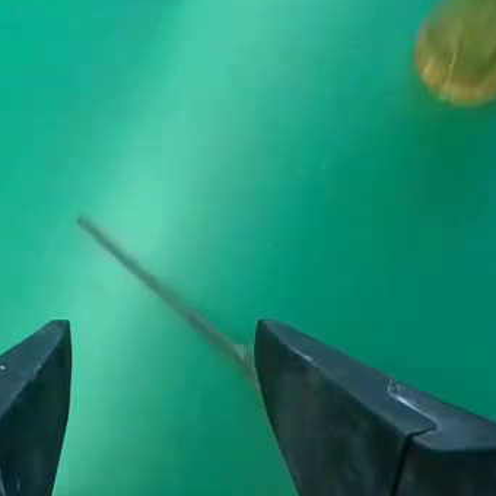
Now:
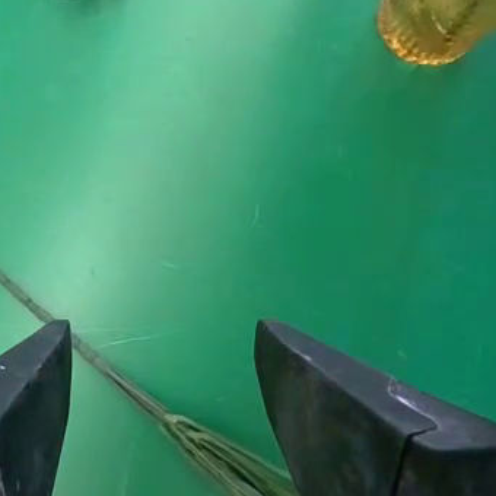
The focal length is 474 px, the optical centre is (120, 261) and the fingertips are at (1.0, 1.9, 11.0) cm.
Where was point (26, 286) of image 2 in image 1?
[111, 235]
